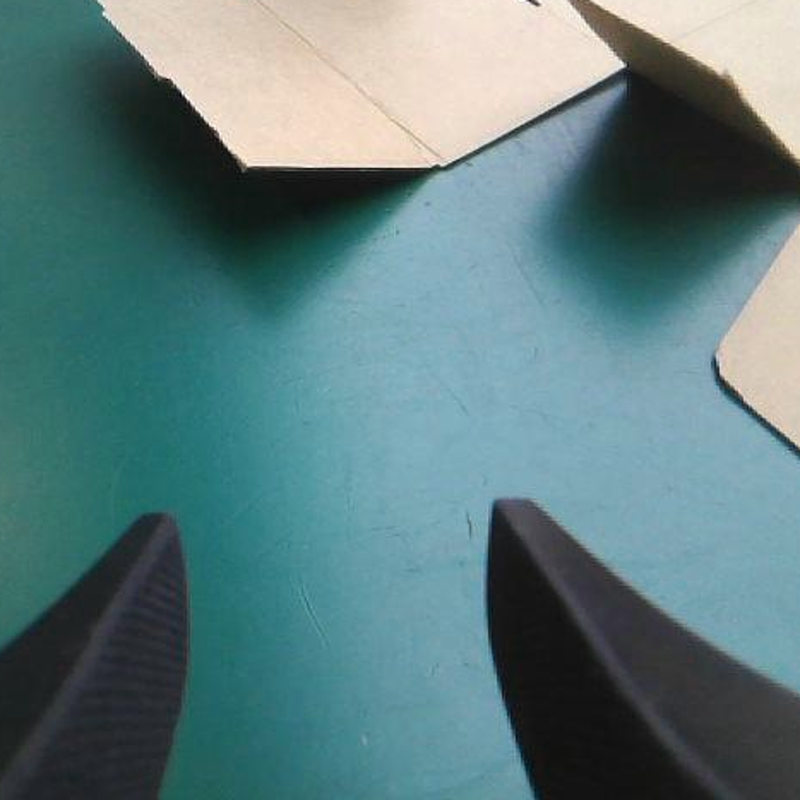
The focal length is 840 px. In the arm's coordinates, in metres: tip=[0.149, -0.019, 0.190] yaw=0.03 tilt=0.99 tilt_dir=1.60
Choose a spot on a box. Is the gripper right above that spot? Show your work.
Box: at (348, 62)
Where the gripper would land: (338, 754)
Offset right in the picture ≈ 0.016 m
Offset up in the picture ≈ 0.299 m
Picture right, in the arm's axes = (cos(yaw), sin(yaw)) = (cos(0.03), sin(0.03)) = (1.000, 0.030)
Picture up, in the arm's axes = (-sin(yaw), cos(yaw)) = (-0.030, 1.000)
Move = offset right · picture right + offset up · picture up = 0.016 · (1.000, 0.030) + 0.299 · (-0.030, 1.000) = (0.007, 0.299) m
Goal = tip + move = (0.149, -0.019) + (0.007, 0.299) = (0.156, 0.280) m
Distance to move = √(0.007² + 0.299²) = 0.299 m
Lined up (within 0.02 m)? 0.299 ≥ 0.02, so no
